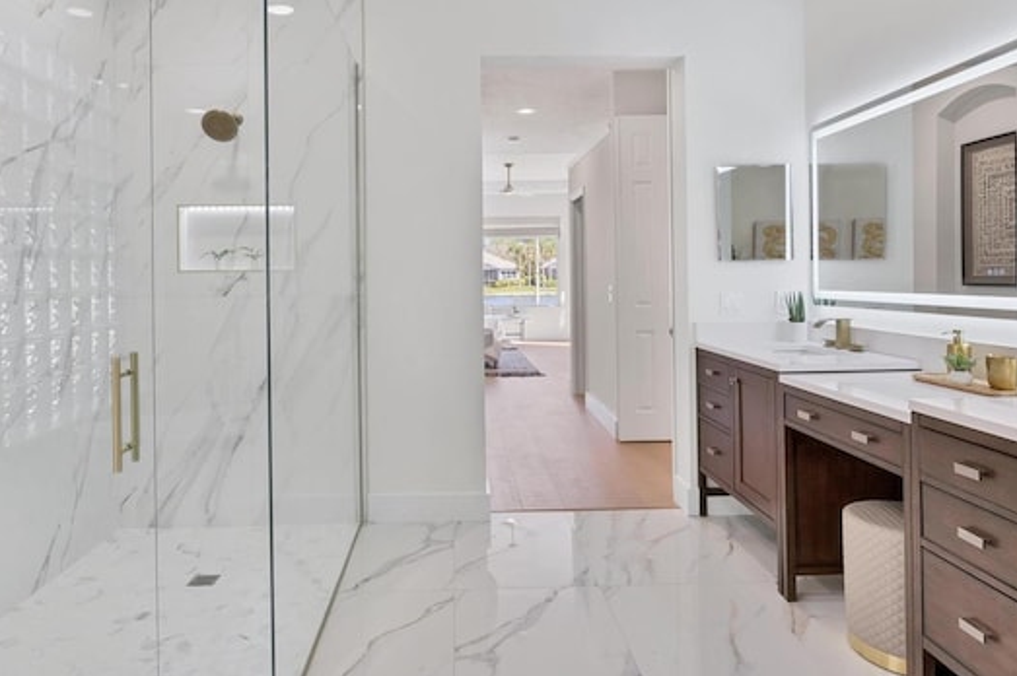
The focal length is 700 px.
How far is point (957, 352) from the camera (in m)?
2.32
